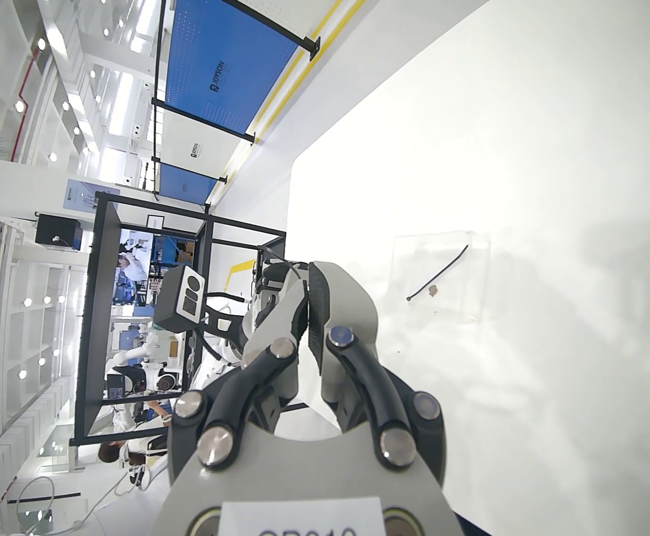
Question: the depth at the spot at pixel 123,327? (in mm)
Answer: 3622 mm

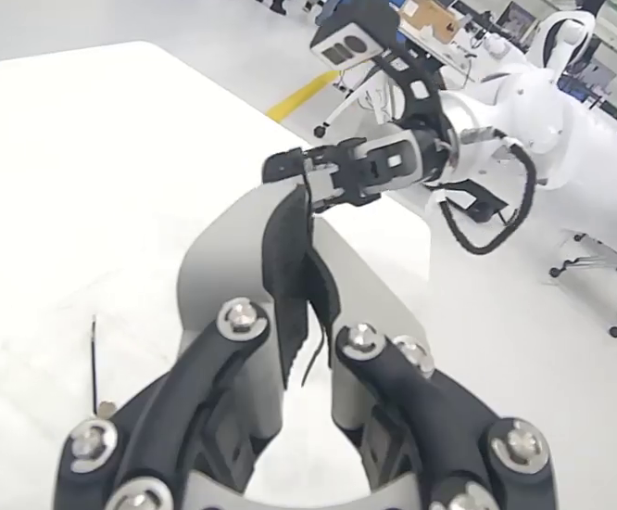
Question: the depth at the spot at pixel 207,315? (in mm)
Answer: 98 mm

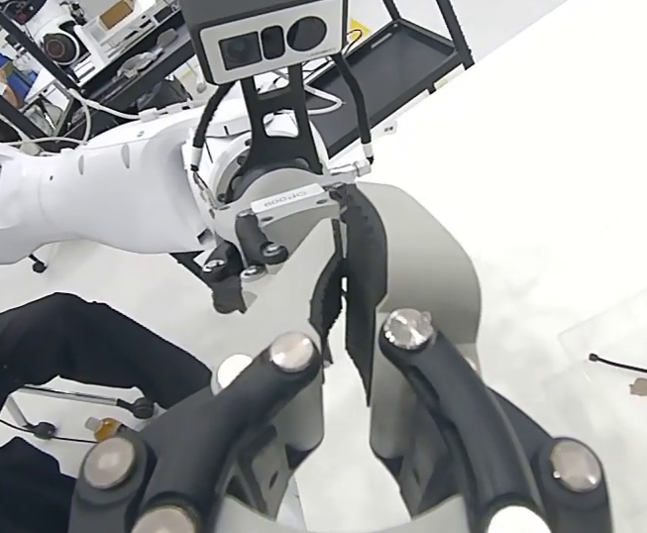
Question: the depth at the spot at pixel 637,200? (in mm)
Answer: 351 mm

